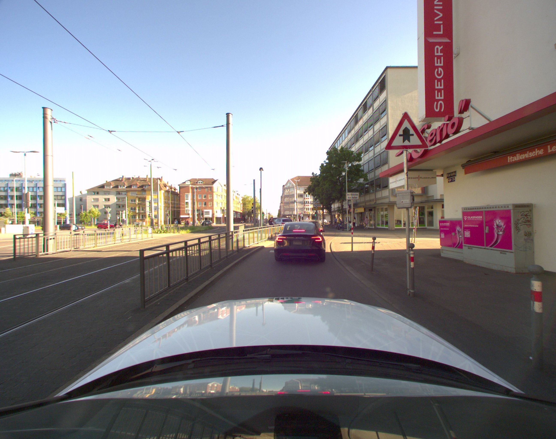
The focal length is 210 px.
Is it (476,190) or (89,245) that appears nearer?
(476,190)

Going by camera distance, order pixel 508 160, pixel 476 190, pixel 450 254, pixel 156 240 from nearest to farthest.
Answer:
pixel 508 160 → pixel 476 190 → pixel 450 254 → pixel 156 240

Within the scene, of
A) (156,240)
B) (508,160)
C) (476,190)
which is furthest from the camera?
(156,240)

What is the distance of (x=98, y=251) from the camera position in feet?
32.7

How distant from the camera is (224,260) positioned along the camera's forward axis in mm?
7142

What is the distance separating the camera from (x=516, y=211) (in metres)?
5.21

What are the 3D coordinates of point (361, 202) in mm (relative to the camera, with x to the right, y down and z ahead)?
(13047, -2650, 34189)

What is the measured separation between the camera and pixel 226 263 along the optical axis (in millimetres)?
6594

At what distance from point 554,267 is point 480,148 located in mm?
3284

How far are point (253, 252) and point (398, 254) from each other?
6.00 meters

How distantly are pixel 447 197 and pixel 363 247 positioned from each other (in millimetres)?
4104

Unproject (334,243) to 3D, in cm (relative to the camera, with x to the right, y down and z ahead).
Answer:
(322, 150, 1267)

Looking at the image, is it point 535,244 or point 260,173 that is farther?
point 260,173

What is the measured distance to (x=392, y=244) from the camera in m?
11.4

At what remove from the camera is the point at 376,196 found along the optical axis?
29.0 metres

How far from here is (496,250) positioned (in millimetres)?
5584

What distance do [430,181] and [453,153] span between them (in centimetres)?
208

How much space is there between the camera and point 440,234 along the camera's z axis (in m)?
7.68

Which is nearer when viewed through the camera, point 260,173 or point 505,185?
point 505,185

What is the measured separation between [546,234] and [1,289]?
1231cm

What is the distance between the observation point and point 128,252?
9514 mm

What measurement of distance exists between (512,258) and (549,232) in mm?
906

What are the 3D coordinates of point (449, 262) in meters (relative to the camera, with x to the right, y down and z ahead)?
(5.35, 1.38, 6.63)
